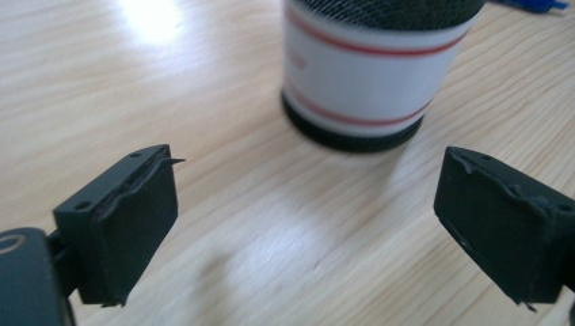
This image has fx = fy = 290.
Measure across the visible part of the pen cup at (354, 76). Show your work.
True span ≈ 7.2 cm
Opposite edges: (284, 76), (444, 76)
Apparent span = 444 − 284 = 160 px
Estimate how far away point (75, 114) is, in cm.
16.9
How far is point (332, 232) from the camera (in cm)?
12.9
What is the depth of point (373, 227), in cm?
13.0
